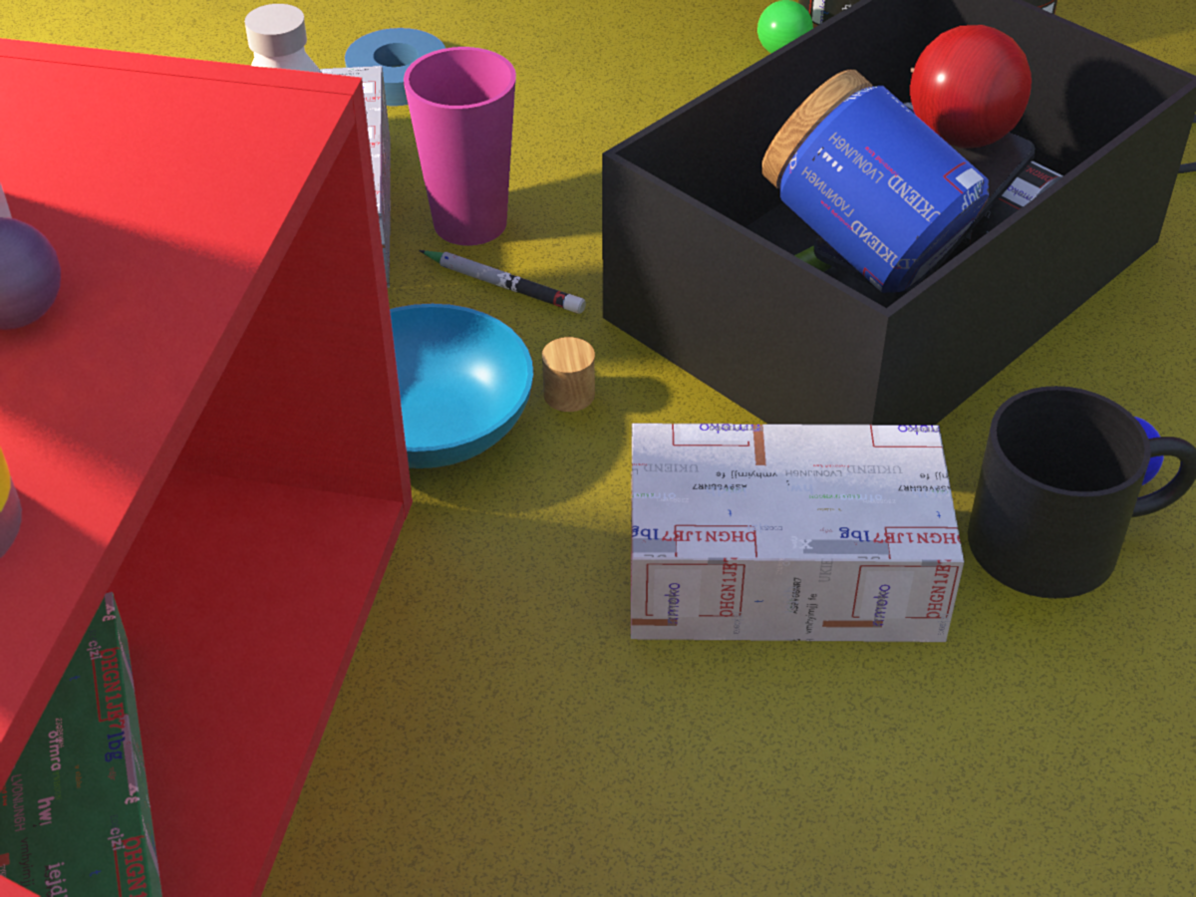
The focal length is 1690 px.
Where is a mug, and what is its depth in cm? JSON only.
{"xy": [1070, 455], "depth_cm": 89.3}
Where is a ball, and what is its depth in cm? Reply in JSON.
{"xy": [782, 24], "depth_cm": 119.9}
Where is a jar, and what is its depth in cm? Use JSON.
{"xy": [874, 180], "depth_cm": 89.6}
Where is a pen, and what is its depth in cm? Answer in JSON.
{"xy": [507, 281], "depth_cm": 103.6}
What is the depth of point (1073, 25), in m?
1.031
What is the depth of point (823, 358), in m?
0.891
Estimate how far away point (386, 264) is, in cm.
103.0
